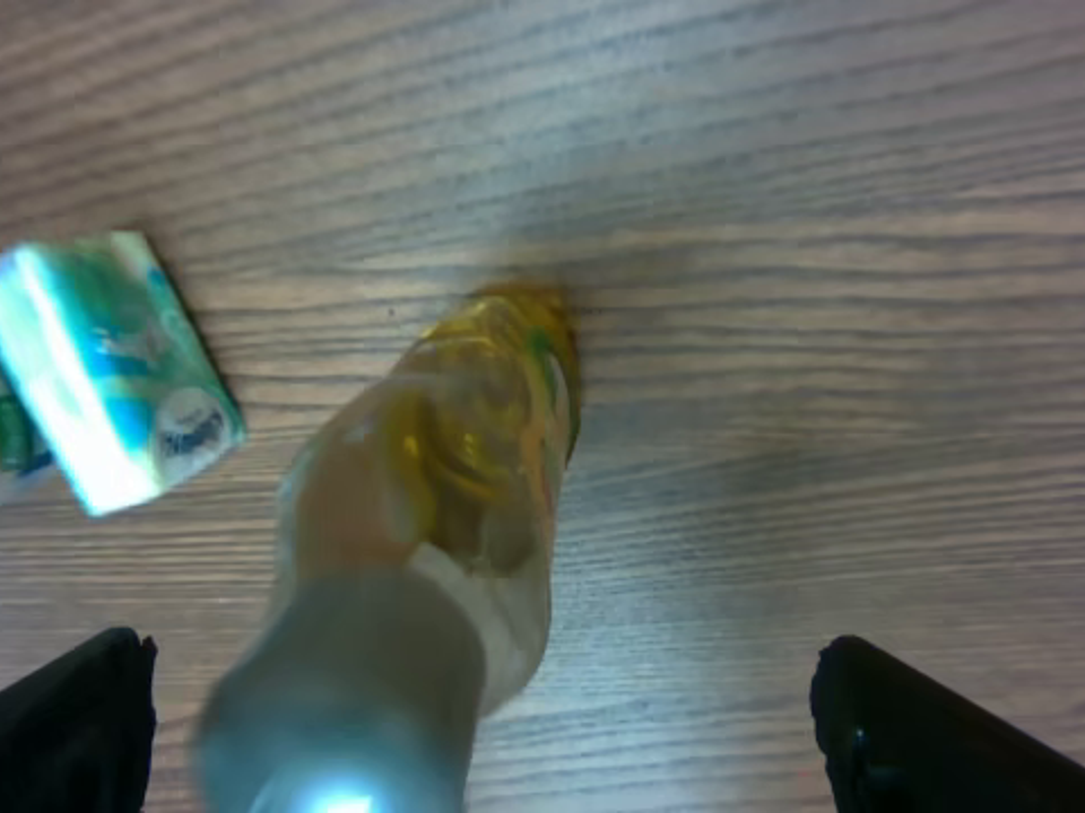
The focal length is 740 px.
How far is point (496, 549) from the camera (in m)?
0.108
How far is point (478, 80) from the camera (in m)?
0.208
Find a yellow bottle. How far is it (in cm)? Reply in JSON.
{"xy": [401, 647], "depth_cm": 8.2}
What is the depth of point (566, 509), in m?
0.241
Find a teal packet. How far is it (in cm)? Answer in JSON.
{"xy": [73, 303], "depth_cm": 19.3}
